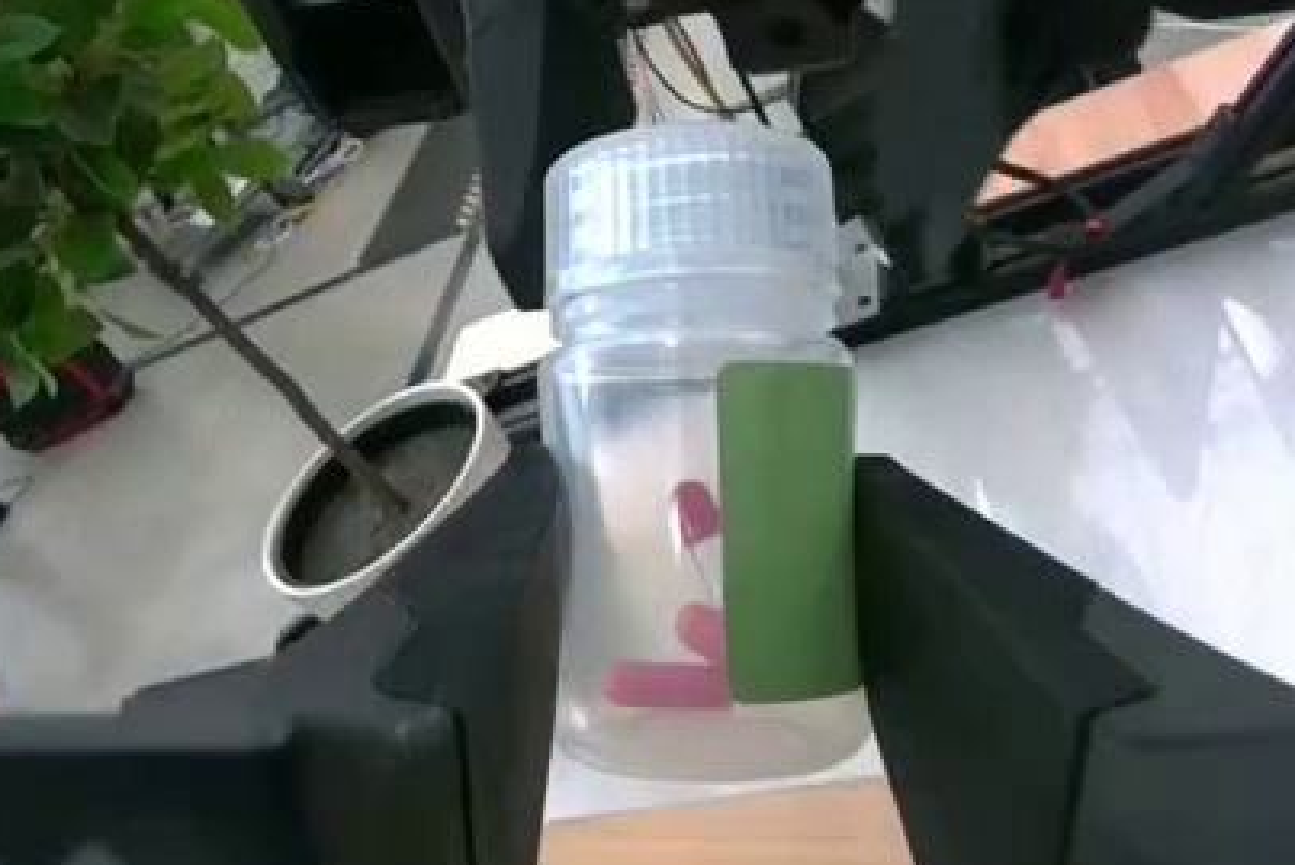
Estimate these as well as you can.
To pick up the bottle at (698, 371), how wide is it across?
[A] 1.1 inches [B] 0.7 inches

A

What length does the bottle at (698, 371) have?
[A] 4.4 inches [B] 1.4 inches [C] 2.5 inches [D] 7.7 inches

C

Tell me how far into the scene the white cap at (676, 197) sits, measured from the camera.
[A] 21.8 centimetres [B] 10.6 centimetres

B

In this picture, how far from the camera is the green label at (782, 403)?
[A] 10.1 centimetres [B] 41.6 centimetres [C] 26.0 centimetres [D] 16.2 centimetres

A

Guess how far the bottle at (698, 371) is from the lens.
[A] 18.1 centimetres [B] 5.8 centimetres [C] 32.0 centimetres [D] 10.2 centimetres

D

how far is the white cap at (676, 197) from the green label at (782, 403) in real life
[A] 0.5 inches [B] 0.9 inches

B

